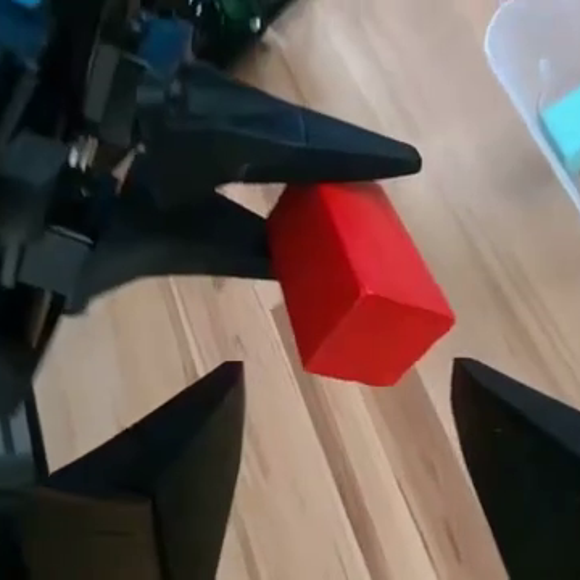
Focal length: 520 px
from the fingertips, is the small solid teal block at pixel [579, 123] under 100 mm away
No
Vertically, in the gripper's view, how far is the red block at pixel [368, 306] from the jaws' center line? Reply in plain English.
Offset is 14 mm up.
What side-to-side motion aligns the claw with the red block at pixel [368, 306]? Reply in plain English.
Looks like 3 mm right.
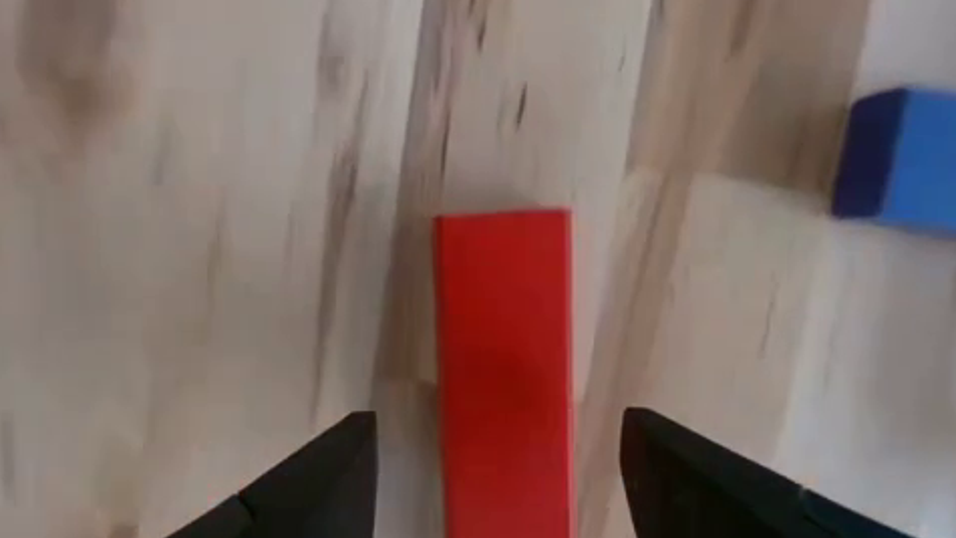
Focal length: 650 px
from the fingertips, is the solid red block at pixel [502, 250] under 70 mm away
Yes
